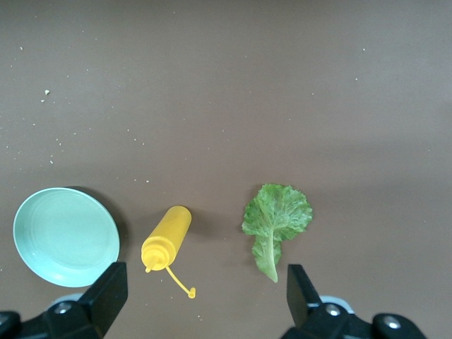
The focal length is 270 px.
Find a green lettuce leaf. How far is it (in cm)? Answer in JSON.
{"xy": [278, 213], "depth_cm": 47.4}
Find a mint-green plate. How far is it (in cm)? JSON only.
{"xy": [66, 236], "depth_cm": 51.9}
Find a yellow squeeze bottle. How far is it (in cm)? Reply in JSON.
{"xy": [160, 247], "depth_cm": 35.4}
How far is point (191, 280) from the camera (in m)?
0.532
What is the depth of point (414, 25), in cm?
41.5
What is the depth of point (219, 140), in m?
0.469
